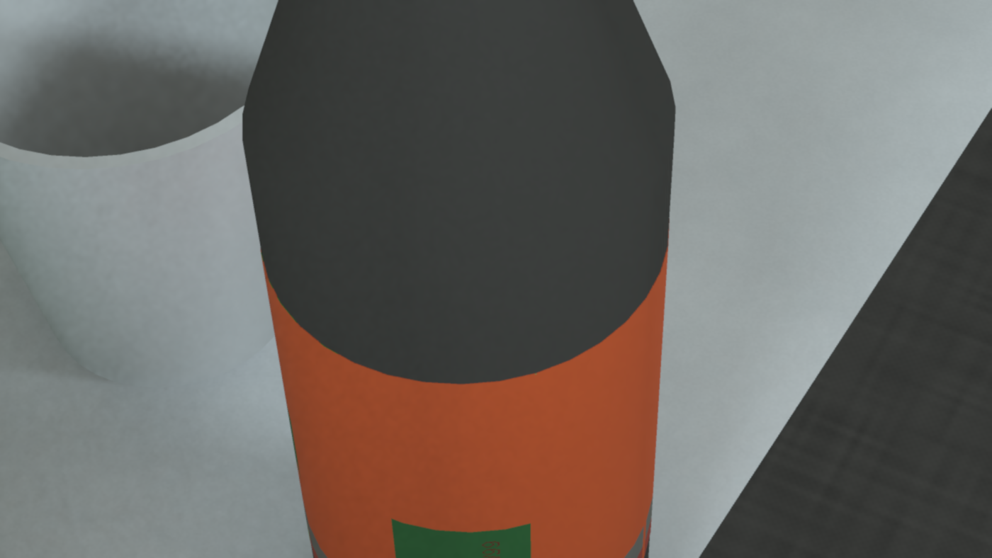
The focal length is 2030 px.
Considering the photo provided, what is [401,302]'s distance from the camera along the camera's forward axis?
26.7 centimetres

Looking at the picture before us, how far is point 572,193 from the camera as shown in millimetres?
260

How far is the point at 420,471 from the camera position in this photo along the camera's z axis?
296mm

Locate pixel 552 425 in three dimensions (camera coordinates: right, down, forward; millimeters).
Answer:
(8, 21, 291)

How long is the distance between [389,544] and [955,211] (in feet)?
0.62

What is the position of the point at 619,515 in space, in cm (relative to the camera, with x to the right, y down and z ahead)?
(2.0, 3.8, 32.3)

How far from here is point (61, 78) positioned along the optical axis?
42.5 cm

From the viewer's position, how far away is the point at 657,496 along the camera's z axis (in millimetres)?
405

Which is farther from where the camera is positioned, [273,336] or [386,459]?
[273,336]

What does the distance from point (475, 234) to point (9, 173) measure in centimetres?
13.6

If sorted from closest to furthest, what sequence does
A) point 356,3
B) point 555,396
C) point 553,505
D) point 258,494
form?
1. point 356,3
2. point 555,396
3. point 553,505
4. point 258,494

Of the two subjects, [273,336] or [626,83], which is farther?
[273,336]

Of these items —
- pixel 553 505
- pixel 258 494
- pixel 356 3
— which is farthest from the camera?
pixel 258 494

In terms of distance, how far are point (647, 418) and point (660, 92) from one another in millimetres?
62

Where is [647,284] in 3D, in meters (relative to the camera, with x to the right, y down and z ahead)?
(0.021, 0.001, 0.286)

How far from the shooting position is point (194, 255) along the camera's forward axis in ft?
1.27

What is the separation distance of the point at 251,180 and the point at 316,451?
2.07 inches

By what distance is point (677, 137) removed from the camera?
1.538ft

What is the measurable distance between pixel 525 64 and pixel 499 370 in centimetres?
4.8

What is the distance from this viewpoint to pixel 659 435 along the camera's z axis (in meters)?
0.41

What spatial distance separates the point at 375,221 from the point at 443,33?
0.093 ft

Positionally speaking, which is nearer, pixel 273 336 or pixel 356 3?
pixel 356 3

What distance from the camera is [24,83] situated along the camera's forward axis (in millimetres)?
418
